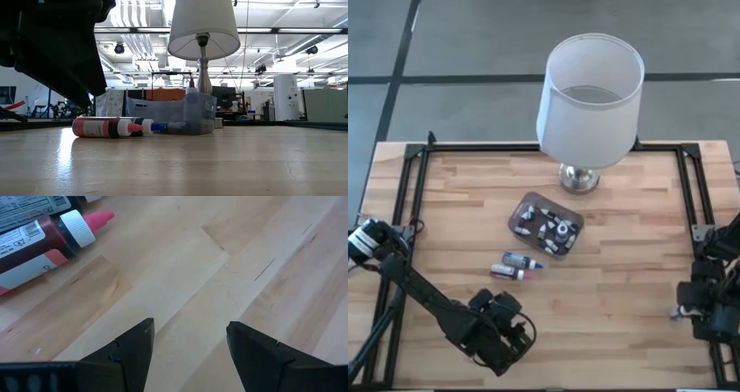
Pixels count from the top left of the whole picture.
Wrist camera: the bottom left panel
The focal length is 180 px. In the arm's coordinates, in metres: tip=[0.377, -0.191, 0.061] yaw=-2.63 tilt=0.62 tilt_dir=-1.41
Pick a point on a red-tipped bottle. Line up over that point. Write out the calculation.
Red-tipped bottle: at (37, 242)
Spot straight below the gripper: (174, 329)
Offset right in the picture ≈ -0.105 m
Offset up in the picture ≈ 0.059 m
Picture right, in the arm's axes = (cos(yaw), sin(yaw)) = (cos(-2.63), sin(-2.63)) = (-0.872, -0.490)
Picture up, in the arm's axes = (-sin(yaw), cos(yaw)) = (0.490, -0.872)
Move = offset right × picture right + offset up × picture up = -0.105 × (-0.872, -0.490) + 0.059 × (0.490, -0.872) = (0.120, 0.000) m
New position = tip + move = (0.377, -0.191) + (0.120, 0.000) = (0.497, -0.191) m
Length of the move = √(0.120² + 0.000²) = 0.120 m
Lined up to begin with (within 0.02 m)? 0.120 ≥ 0.02, so no
